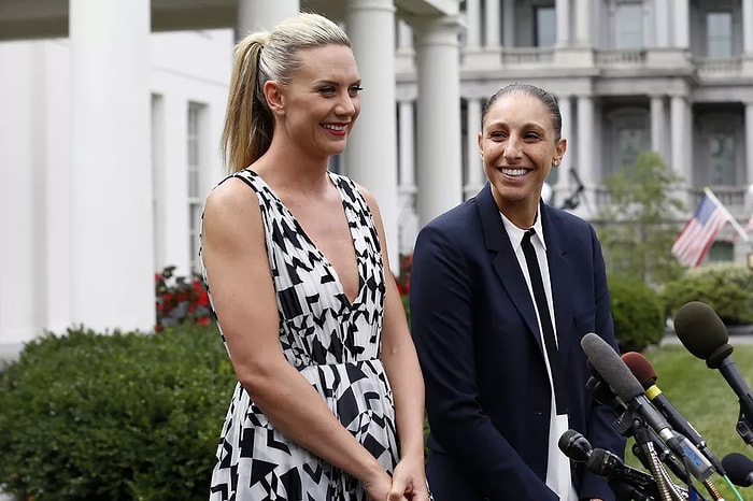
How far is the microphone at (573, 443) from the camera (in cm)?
286.5
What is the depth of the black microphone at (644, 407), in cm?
273.6
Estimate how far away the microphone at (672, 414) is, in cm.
279.5
